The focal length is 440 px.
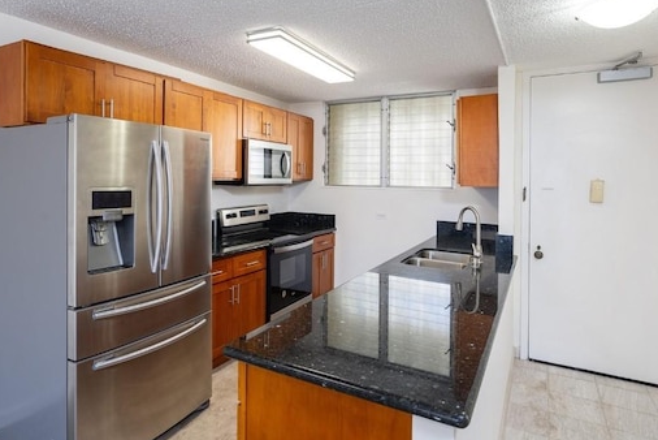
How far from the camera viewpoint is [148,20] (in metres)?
2.45

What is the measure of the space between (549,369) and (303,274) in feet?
7.10

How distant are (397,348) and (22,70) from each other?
2.23 m

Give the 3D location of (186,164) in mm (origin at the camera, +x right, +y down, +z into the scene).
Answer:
(-807, -311, 2482)

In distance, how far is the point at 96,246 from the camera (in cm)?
208

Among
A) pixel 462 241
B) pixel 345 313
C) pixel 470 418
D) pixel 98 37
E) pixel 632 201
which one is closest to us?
pixel 470 418

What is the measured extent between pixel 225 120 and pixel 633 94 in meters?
2.95

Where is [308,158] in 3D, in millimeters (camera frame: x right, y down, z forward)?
(-225, -665, 4837)

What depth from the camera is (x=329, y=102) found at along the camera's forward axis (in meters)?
4.84

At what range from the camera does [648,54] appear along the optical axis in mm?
3054

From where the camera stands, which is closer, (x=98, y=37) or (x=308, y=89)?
(x=98, y=37)

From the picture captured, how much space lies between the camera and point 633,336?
3.27 metres

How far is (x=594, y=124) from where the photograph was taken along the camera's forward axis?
3.33m

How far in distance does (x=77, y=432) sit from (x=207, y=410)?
905mm

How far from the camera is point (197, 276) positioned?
2.57 metres

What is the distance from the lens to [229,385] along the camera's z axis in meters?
3.05

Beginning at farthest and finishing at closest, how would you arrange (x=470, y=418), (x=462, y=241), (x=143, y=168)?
(x=462, y=241), (x=143, y=168), (x=470, y=418)

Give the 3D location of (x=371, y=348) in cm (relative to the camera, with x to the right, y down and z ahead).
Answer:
(13, 40, 137)

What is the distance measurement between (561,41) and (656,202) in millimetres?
1340

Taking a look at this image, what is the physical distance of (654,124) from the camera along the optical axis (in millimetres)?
3166

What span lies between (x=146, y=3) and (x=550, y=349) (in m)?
3.61

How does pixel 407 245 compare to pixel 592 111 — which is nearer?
pixel 592 111

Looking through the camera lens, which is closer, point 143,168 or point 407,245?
point 143,168
